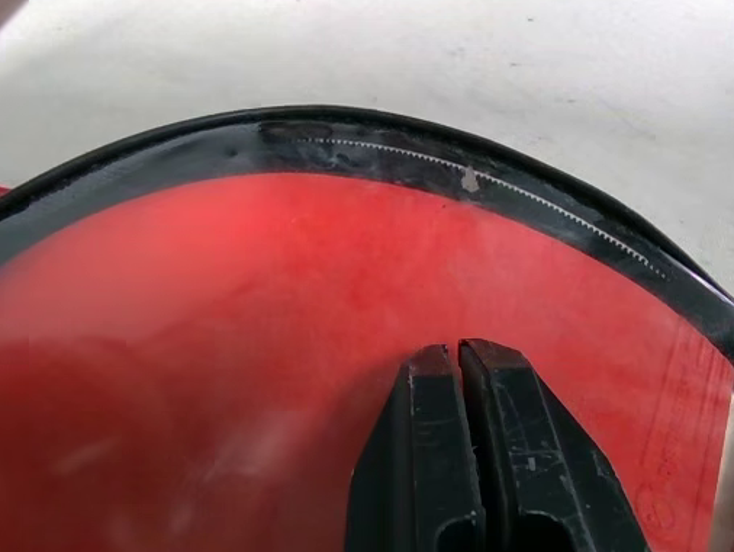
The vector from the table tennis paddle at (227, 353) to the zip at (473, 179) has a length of 73mm.
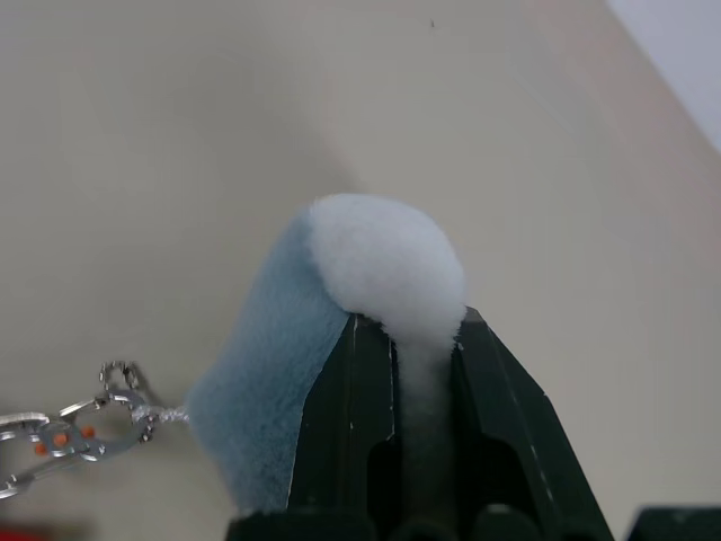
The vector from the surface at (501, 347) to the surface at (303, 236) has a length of 48mm.
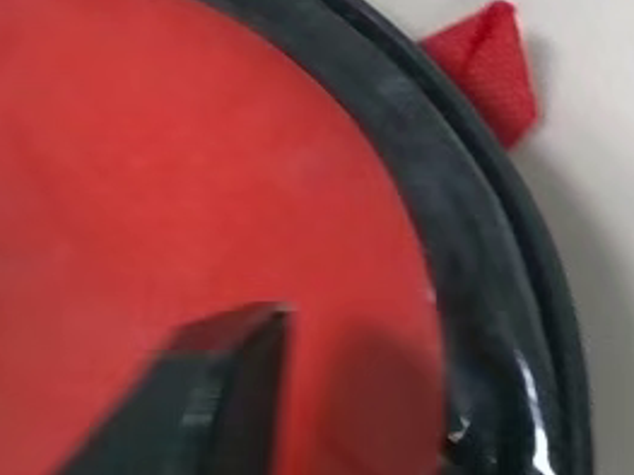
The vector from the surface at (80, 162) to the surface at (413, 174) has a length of 52mm.
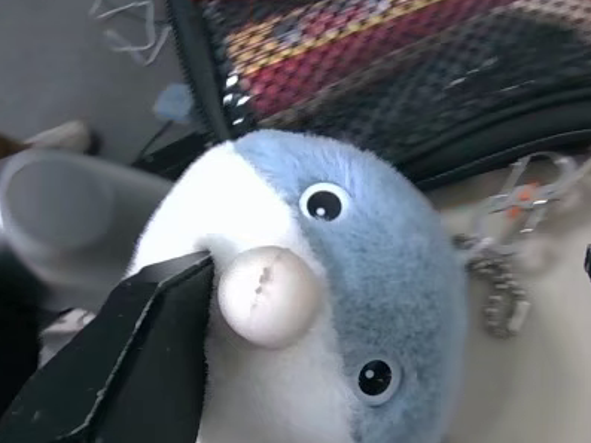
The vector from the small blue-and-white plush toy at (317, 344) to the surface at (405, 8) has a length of 111mm.
